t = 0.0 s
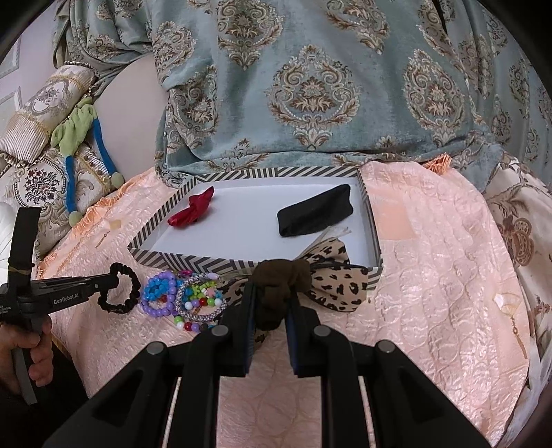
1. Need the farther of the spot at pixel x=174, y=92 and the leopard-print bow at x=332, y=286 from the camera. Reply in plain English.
Of the pair the spot at pixel x=174, y=92 and the leopard-print bow at x=332, y=286, the one farther out is the spot at pixel x=174, y=92.
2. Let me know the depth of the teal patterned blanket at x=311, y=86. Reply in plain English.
The teal patterned blanket at x=311, y=86 has a depth from the camera of 37.8 cm.
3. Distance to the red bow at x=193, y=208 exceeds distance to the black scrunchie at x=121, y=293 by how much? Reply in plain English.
Taking the black scrunchie at x=121, y=293 as the reference, the red bow at x=193, y=208 is farther away by 9.2 cm.
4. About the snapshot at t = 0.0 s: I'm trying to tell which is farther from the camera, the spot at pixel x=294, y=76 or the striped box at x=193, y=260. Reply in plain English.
Between the spot at pixel x=294, y=76 and the striped box at x=193, y=260, the object deeper in the scene is the spot at pixel x=294, y=76.
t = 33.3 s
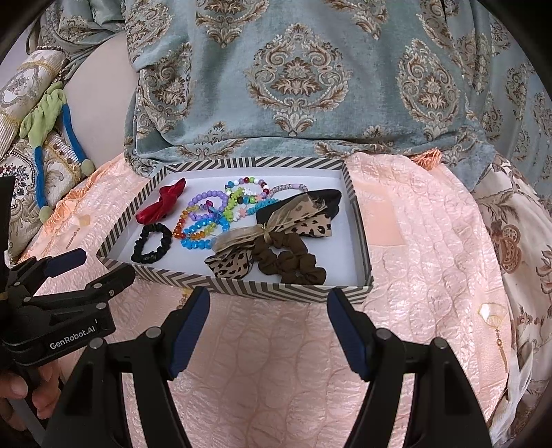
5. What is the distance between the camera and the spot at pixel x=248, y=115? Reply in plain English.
Looking through the camera, the spot at pixel x=248, y=115 is about 39.1 cm away.
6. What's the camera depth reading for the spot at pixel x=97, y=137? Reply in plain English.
The spot at pixel x=97, y=137 appears at a camera distance of 55.1 cm.
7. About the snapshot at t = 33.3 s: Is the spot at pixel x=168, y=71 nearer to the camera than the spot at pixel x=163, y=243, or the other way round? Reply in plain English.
Of the spot at pixel x=163, y=243 and the spot at pixel x=168, y=71, the shallower in depth is the spot at pixel x=163, y=243.
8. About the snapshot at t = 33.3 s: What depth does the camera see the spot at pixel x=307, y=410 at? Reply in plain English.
The spot at pixel x=307, y=410 appears at a camera distance of 12.2 cm.
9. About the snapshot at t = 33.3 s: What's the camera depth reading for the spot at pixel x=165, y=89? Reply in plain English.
The spot at pixel x=165, y=89 lies at roughly 39.2 cm from the camera.
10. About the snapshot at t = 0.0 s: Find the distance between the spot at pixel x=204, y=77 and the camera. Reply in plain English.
The spot at pixel x=204, y=77 appears at a camera distance of 44.5 cm.
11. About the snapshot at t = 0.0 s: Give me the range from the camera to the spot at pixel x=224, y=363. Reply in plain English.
From the look of it, the spot at pixel x=224, y=363 is 6.4 cm from the camera.
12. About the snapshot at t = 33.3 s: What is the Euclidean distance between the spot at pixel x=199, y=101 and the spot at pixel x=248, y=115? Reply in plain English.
A straight line from the spot at pixel x=199, y=101 to the spot at pixel x=248, y=115 would be 12.7 cm long.
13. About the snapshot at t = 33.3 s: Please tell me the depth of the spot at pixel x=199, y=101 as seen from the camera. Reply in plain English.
The z-distance from the camera to the spot at pixel x=199, y=101 is 39.3 cm.
